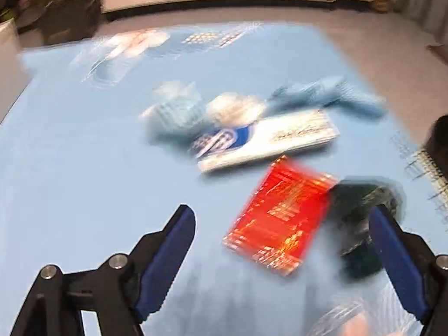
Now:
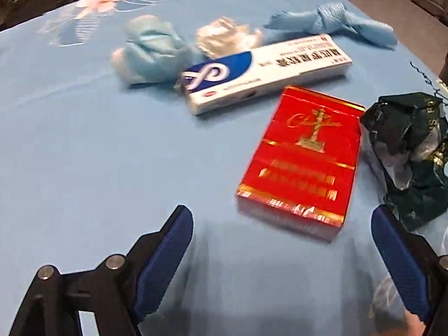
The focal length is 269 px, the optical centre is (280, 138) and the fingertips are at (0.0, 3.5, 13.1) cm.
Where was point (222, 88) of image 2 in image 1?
[226, 156]
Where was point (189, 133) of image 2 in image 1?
[198, 186]
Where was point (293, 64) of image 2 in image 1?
[286, 138]
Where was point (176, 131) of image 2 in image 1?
[186, 184]
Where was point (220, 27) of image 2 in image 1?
[230, 101]
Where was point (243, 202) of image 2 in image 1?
[228, 247]
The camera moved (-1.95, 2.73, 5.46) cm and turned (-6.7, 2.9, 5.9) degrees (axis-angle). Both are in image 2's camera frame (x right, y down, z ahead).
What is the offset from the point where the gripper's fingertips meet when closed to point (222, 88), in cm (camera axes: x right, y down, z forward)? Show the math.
In image 1: (226, 156)
Lens distortion: small
Corrected for the turn = (226, 156) rotated by (6.7, -2.9, -5.9) degrees = (212, 131)
Parallax in y = 131 - 88 = 43 px
Pixels from centre = 131 - 138 = -7 px
Depth = (focal length * move down - pixels from centre * move ahead) / parallax = (269 * 2.73 - (-7) * 5.46) / 43 = (734.37 - (-38.22)) / 43 = 772.59 / 43 = 18.0 cm
Right of the camera ~ -4.0 cm
Down from the camera ~ -3.5 cm
Offset = (right, down, depth) - fingertips = (-4.0, -3.5, 18.0) - (0.0, 3.5, 13.1) = (-4.0, -7.0, 4.9) cm
Would the fingertips close on that exact spot? no
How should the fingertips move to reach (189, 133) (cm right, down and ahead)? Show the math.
In image 1: (198, 186)
Lens distortion: too large to triangulate
Depth by eye ~ 17.5 cm
Right of the camera ~ -6.2 cm
Down from the camera ~ -0.3 cm
Offset = (right, down, depth) - fingertips = (-6.2, -0.3, 17.5) - (0.0, 3.5, 13.1) = (-6.2, -3.8, 4.4) cm
Would the fingertips close on that exact spot? no
